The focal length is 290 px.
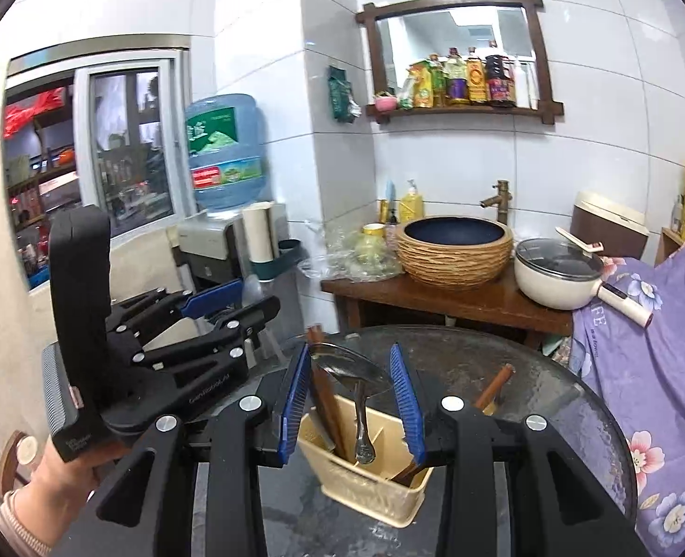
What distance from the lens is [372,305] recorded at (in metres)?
0.994

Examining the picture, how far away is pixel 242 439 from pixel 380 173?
123.1cm

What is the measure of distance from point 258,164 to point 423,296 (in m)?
0.686

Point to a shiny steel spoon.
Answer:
[357, 376]

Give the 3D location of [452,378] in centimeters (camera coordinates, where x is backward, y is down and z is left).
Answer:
(-49.7, 19.2, -20.9)

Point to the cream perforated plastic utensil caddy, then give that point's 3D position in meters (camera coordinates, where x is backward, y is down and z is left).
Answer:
(363, 480), at (-0.222, 0.189, -0.019)

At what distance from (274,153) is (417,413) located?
1012mm

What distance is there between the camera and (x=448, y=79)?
2.623 ft

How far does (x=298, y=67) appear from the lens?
2.416 feet

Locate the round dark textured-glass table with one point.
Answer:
[556,402]

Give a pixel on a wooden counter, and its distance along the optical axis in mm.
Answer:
[448,300], 754 mm

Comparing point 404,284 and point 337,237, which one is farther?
point 337,237

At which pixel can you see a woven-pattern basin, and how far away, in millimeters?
(453, 252), 715 millimeters

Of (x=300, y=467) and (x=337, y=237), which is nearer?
(x=300, y=467)

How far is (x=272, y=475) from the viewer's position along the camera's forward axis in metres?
0.352

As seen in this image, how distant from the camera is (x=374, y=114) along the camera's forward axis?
1014 millimetres

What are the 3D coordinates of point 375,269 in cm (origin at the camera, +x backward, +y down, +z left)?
(-92.5, -2.9, -10.5)

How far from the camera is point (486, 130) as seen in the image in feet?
2.854

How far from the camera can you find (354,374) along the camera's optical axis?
0.125 meters

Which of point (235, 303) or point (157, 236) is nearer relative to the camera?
point (235, 303)

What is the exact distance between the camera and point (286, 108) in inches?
32.47

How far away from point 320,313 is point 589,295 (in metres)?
0.938
